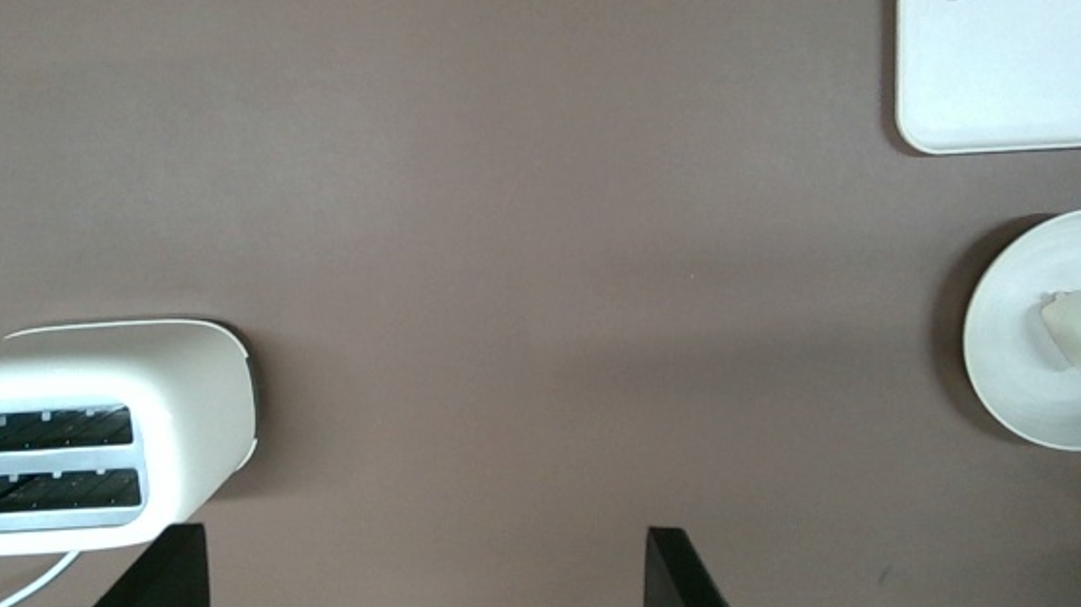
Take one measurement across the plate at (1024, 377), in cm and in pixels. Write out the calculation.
Actual size: about 16.7 cm
Edges: (1022, 235), (1022, 435)
Size in pixels = 435 - 235 = 200 px
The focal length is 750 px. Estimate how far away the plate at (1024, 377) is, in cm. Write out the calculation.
Distance from the camera = focal length * actual size / size in pixels = 750 * 16.7 / 200 = 62.6 cm
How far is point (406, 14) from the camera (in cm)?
59.9
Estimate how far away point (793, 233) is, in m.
0.62
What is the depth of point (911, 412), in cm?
63.3
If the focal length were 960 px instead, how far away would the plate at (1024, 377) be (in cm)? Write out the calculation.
Distance from the camera = focal length * actual size / size in pixels = 960 * 16.7 / 200 = 80.2 cm
